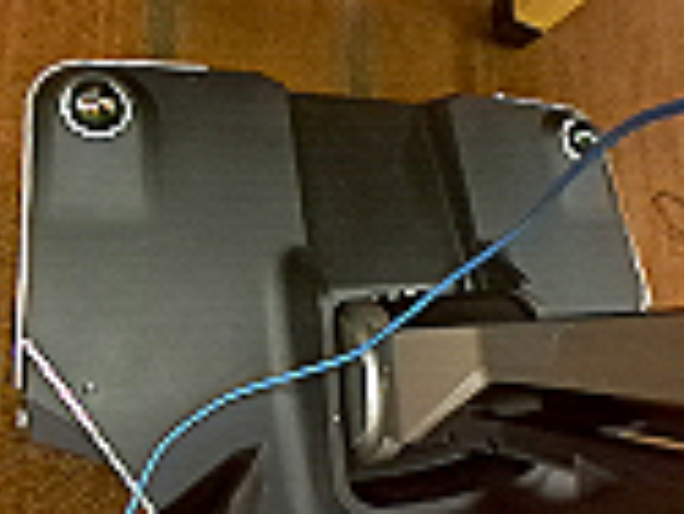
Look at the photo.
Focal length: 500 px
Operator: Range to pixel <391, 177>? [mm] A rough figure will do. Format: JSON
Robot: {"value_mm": 539}
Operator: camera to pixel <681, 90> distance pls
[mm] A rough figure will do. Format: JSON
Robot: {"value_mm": 1164}
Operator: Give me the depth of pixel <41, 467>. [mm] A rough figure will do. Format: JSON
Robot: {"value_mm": 614}
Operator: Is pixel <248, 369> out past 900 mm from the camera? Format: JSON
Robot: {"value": false}
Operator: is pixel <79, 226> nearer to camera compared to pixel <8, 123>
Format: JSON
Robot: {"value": true}
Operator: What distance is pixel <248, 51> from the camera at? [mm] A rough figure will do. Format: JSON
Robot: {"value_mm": 796}
